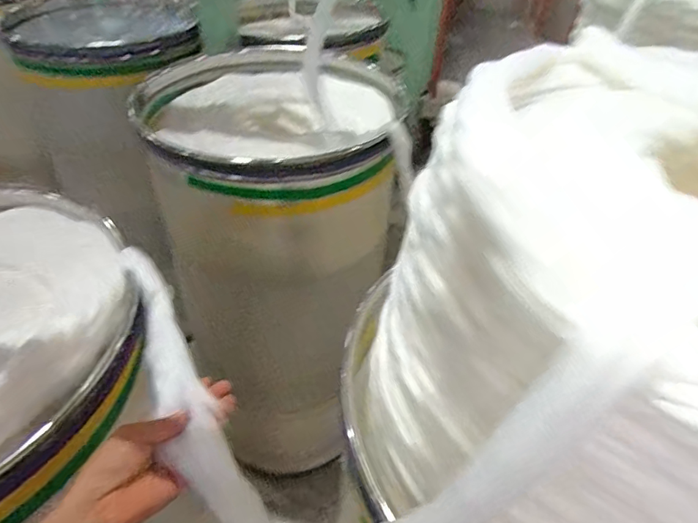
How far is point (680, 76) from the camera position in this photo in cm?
43.0

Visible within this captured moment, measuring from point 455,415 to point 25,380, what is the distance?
354 millimetres

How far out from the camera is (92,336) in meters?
0.465

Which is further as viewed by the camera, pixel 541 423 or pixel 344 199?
pixel 344 199

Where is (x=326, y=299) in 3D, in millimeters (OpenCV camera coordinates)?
(-46, 78, 1000)

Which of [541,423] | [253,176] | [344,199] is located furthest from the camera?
[344,199]

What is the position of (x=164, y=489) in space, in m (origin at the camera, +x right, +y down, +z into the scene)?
(-0.152, 0.188, 0.396)

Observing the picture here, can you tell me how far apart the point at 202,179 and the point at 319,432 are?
0.754m

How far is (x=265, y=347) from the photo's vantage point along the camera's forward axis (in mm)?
1052

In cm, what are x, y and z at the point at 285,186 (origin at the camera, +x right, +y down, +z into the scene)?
(-10.2, -12.1, 78.3)

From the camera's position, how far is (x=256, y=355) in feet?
3.494

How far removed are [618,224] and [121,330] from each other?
46.5cm

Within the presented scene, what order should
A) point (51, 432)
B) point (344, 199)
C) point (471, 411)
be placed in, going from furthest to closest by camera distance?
point (344, 199), point (51, 432), point (471, 411)

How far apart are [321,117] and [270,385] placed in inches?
23.73

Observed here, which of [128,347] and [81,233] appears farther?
[81,233]

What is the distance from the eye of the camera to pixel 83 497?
364 millimetres

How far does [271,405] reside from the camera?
1134 millimetres

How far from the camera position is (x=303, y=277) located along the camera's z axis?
3.116ft

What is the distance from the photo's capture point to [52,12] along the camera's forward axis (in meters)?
1.394

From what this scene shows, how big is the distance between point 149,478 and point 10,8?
1.699 m

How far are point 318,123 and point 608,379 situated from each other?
922mm

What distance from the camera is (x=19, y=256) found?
57.8 centimetres

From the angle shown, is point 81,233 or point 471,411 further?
point 81,233
